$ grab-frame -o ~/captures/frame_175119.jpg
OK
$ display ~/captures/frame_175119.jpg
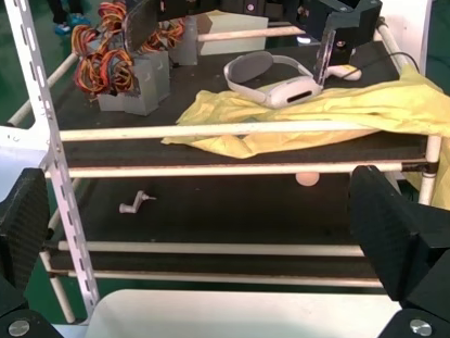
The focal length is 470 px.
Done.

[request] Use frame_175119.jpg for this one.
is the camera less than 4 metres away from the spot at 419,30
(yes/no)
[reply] Yes
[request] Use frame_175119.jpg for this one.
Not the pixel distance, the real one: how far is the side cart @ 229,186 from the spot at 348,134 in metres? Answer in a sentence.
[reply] That's roughly 0.57 metres.
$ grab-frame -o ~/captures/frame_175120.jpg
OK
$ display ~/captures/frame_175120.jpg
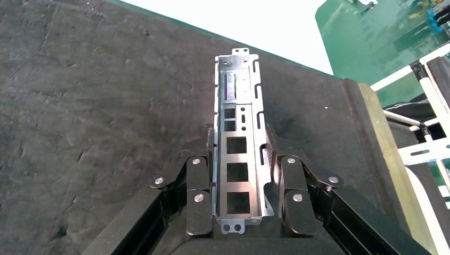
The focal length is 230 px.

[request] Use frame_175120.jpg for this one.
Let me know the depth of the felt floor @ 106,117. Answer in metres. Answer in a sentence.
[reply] The camera is 0.14 metres from the felt floor @ 106,117.
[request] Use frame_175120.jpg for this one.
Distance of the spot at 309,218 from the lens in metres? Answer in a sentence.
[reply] The camera is 0.08 metres from the spot at 309,218.
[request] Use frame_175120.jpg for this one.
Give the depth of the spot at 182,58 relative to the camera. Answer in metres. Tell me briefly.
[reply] 0.19 metres from the camera.
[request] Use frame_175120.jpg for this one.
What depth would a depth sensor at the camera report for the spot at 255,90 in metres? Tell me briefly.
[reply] Approximately 0.17 metres.
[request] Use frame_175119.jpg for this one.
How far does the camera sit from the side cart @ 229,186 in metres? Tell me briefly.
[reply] Roughly 1.62 metres.
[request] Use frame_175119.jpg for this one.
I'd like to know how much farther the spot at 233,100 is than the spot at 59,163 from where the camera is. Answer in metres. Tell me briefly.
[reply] 0.64 metres behind.
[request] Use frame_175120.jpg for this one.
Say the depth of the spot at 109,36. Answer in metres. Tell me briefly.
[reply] About 0.16 metres.
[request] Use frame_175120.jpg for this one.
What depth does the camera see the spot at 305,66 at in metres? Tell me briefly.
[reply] 0.28 metres or so.
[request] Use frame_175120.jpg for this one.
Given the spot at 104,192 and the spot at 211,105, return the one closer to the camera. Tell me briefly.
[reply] Going with the spot at 104,192.
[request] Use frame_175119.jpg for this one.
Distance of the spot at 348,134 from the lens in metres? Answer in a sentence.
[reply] The depth is 1.14 metres.
